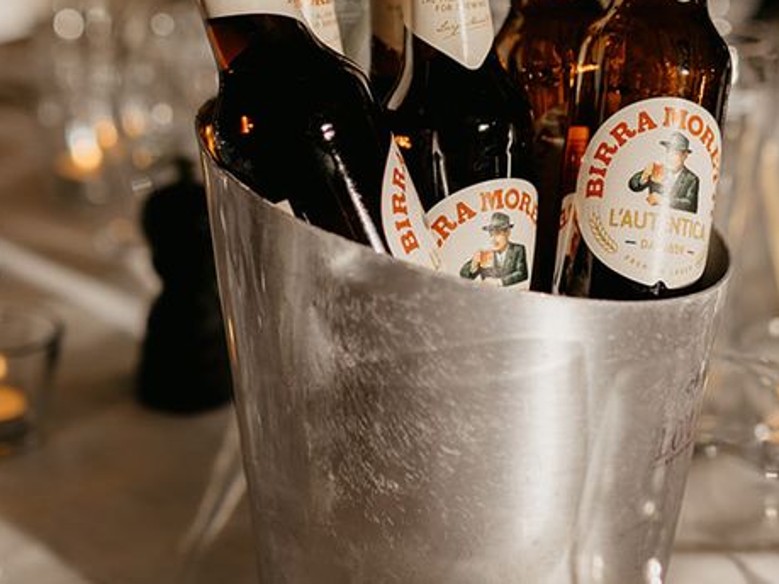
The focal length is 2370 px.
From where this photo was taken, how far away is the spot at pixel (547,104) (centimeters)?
99.7 cm
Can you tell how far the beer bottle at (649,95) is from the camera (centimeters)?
94.9 cm
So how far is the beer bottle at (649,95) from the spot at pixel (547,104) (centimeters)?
6.2 cm
